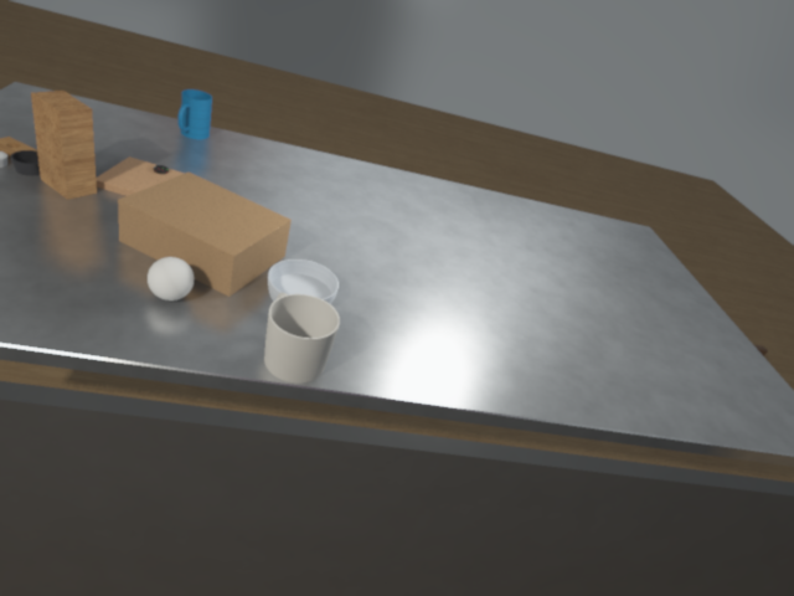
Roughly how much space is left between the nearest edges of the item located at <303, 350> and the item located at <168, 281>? 5.3 inches
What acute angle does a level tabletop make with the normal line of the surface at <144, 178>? 90 degrees
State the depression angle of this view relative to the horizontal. 34 degrees
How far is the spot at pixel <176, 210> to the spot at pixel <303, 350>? 14.4 inches
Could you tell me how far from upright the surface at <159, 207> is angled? 90 degrees
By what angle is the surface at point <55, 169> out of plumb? 0 degrees
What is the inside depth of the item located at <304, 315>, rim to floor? 3.4 inches
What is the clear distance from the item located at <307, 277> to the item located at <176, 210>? 1.0 inches
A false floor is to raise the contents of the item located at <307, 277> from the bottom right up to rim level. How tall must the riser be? 1.1 inches
